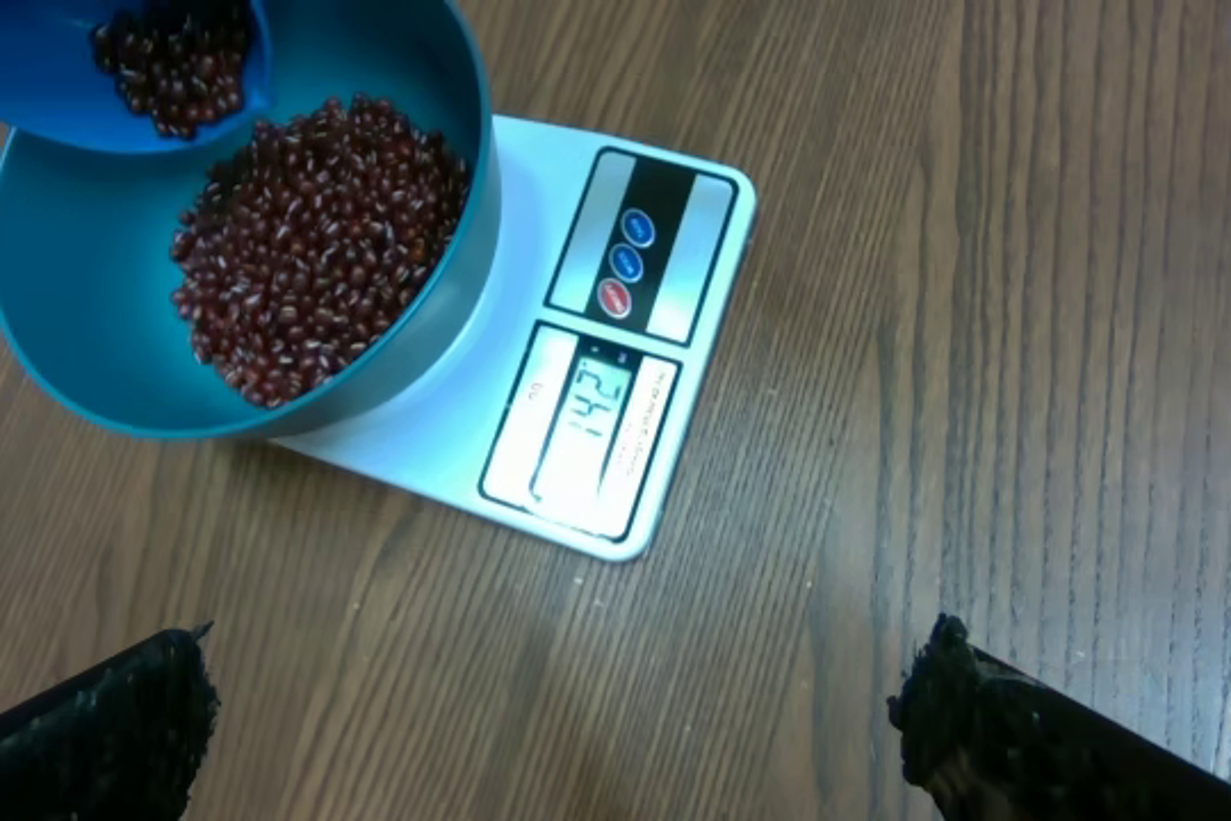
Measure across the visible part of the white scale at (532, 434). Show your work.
Real size ≈ 15.1 cm
Opposite edges: (459, 506), (590, 132)
Apparent size = sqrt((590 - 459)^2 + (506 - 132)^2) = 396 px
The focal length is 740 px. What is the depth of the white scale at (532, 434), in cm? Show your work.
Distance = focal length * real size / apparent size = 740 * 15.1 / 396 = 28.2 cm
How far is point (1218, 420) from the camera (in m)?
0.237
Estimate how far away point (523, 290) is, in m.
0.277
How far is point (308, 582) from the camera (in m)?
0.291
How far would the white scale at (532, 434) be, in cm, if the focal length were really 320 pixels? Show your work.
Distance = focal length * real size / apparent size = 320 * 15.1 / 396 = 12.2 cm
